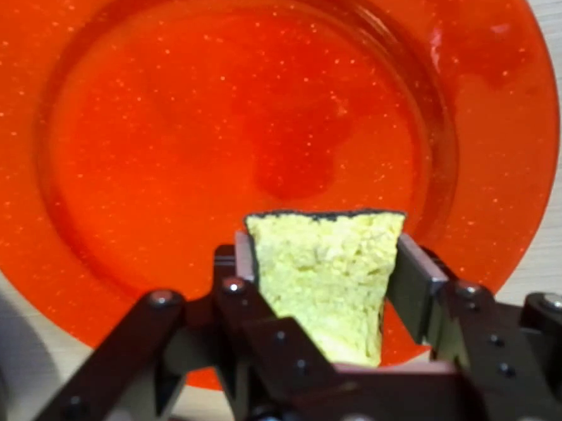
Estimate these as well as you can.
**Question:** Which is farther away in this picture, the sponge at column 327, row 279 or the spot at pixel column 160, row 345?
**Answer:** sponge at column 327, row 279

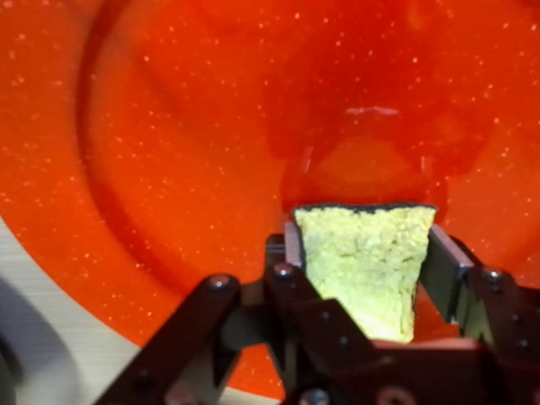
**Question:** Which is farther away in this picture, the sponge at column 363, row 275 or the spot at pixel column 69, row 288?
**Answer:** spot at pixel column 69, row 288

